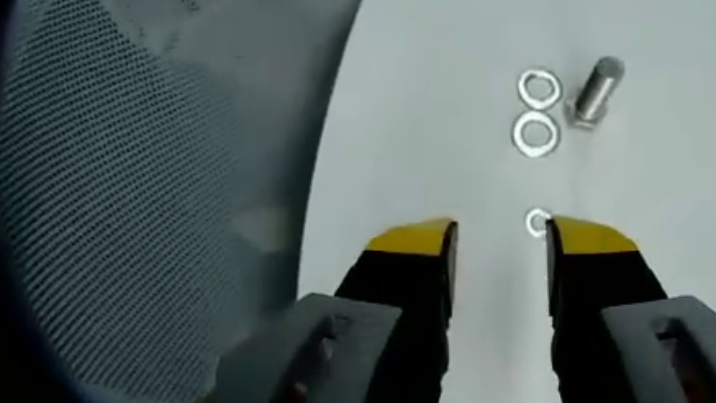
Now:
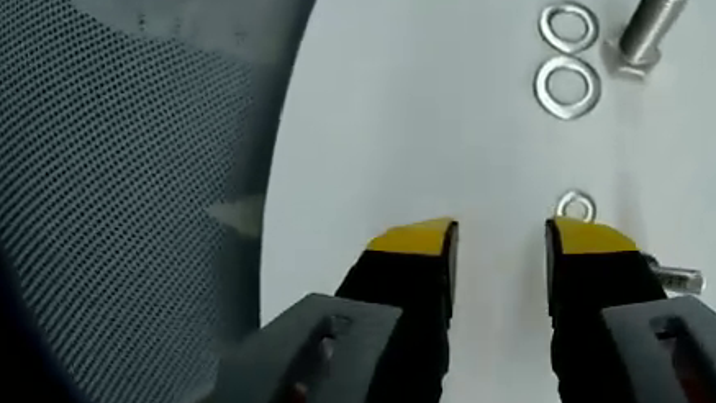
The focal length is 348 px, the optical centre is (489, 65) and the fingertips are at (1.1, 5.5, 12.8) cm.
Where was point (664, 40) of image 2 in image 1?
[609, 100]
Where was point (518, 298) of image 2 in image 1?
[512, 304]
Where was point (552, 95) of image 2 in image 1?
[525, 140]
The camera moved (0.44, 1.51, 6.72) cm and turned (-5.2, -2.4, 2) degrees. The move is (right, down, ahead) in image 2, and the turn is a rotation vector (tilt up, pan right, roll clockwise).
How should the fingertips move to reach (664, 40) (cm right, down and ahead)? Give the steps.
In image 1: (609, 100)
Lens distortion: too large to triangulate
Estimated depth ≈ 19.5 cm
Right of the camera ≈ 10.8 cm
Down from the camera ≈ -1.6 cm
From the fingertips = (right, down, depth) - fingertips = (10.8, -1.6, 19.5) - (1.1, 5.5, 12.8) = (9.7, -7.1, 6.7) cm
Would closing now pinch that exact spot? no
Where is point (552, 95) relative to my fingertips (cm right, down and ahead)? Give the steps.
In image 1: (525, 140)
Lens distortion: too large to triangulate
Estimated depth ≈ 18.0 cm
Right of the camera = (x - centre x) × depth / focal length = (552 - 489) × 18.0 / 348 = 3.3 cm
Down from the camera = (y - centre y) × depth / focal length = (95 - 65) × 18.0 / 348 = 1.6 cm
From the fingertips = (right, down, depth) - fingertips = (3.3, 1.6, 18.0) - (1.1, 5.5, 12.8) = (2.2, -3.9, 5.2) cm
Would closing now pinch that exact spot? no
